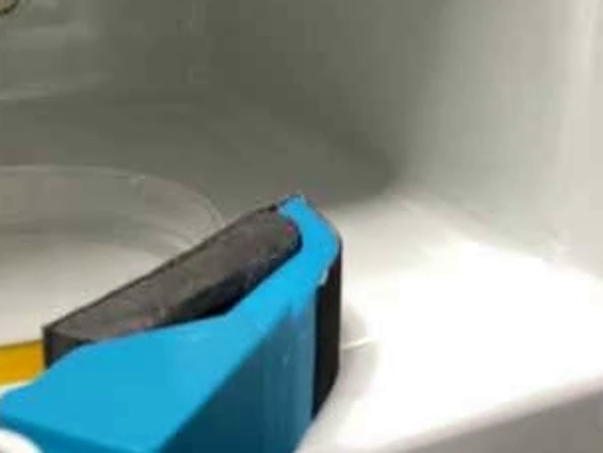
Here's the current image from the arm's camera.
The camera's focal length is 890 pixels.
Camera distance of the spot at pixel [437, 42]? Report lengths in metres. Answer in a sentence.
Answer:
It's about 0.240m away.
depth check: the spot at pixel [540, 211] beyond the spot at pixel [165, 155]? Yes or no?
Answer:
no
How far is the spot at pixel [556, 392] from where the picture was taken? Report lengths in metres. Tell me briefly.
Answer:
0.179m, roughly.
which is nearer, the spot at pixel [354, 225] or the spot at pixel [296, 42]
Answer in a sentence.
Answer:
The spot at pixel [354, 225] is closer to the camera.
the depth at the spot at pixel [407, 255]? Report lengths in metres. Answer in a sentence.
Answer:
The depth is 0.230m.
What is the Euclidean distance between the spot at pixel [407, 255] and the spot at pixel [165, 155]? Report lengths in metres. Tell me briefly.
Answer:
Around 0.108m.
